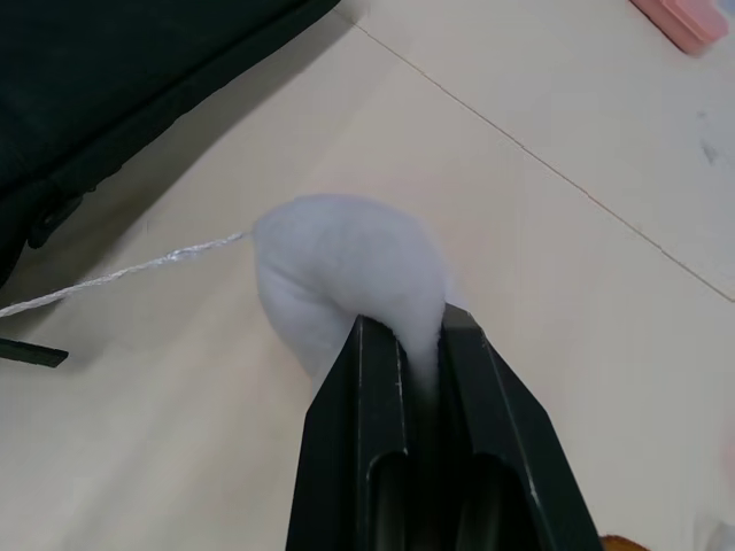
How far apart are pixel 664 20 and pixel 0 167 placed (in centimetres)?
48.0

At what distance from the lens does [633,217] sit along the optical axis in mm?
252

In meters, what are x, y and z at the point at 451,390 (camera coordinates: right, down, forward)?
(0.012, 0.017, 0.066)

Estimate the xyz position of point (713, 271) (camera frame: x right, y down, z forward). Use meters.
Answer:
(0.201, -0.002, 0.258)

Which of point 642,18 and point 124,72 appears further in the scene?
point 642,18

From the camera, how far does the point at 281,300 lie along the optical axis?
105 mm

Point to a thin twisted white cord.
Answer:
(114, 277)

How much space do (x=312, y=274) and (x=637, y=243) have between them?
0.22 meters

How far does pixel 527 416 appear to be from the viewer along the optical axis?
0.06 m

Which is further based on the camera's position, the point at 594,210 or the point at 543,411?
the point at 594,210

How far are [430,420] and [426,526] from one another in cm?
1.5

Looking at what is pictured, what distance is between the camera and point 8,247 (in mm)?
119

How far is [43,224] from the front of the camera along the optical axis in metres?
0.12

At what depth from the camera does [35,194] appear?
0.12 meters

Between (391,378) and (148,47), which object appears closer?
(391,378)

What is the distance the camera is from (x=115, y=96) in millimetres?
132

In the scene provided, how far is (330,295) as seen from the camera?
0.09 metres
